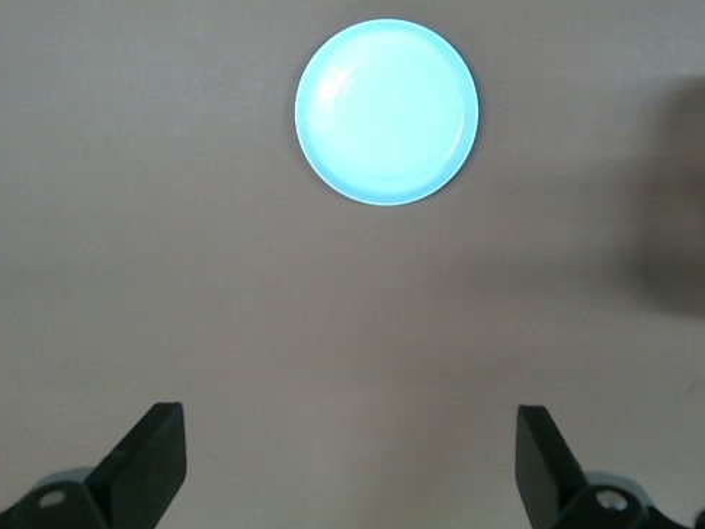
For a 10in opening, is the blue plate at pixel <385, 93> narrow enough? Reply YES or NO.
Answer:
YES.
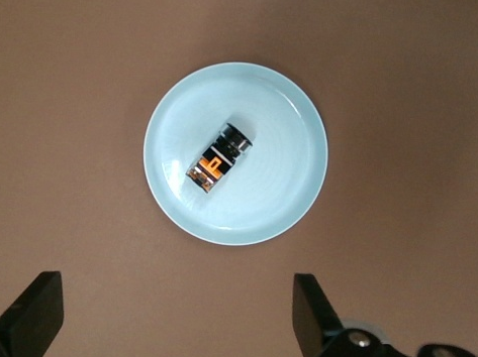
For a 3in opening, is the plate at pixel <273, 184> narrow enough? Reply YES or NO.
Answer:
NO.
